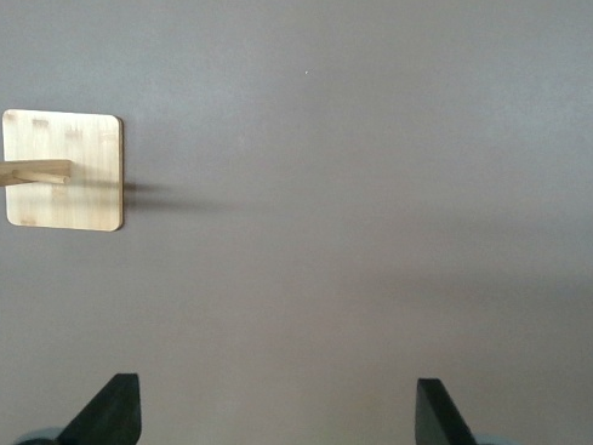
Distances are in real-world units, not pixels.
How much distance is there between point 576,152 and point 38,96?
0.744 meters

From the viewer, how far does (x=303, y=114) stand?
64.1 cm

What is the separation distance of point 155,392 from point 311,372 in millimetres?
236

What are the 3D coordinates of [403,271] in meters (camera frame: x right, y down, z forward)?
(0.153, 0.069, 0.668)

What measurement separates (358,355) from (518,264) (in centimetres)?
26.5

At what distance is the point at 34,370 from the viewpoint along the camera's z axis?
0.709m

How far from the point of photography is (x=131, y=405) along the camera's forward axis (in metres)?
0.145

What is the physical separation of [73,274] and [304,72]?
437mm

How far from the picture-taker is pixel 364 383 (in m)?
0.695

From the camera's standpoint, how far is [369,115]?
638mm

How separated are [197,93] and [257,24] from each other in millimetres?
122

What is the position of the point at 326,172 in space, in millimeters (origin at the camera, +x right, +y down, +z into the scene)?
(42, -69, 651)

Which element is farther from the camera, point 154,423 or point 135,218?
point 154,423

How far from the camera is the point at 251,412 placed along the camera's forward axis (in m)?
0.708

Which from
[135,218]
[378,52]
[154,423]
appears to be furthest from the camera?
[154,423]

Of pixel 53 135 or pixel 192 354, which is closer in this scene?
pixel 53 135

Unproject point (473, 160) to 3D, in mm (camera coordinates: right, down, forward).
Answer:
(244, -85, 642)

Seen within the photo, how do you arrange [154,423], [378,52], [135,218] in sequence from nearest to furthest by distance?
1. [378,52]
2. [135,218]
3. [154,423]

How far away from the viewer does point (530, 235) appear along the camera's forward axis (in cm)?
65.4

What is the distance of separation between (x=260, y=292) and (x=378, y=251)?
180 mm

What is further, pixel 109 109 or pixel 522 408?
pixel 522 408

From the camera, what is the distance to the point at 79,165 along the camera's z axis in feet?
2.134

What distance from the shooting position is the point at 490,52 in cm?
62.0
